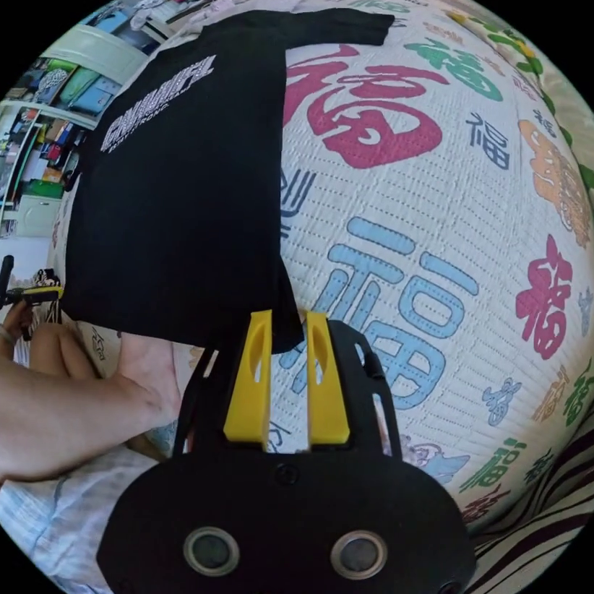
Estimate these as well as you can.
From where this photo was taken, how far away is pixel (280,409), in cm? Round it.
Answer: 16 centimeters
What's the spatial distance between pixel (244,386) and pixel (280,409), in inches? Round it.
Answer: 4 inches
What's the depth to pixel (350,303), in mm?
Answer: 143 millimeters
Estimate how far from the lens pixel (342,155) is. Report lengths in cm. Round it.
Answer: 14 centimeters
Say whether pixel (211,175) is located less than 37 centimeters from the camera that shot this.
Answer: yes
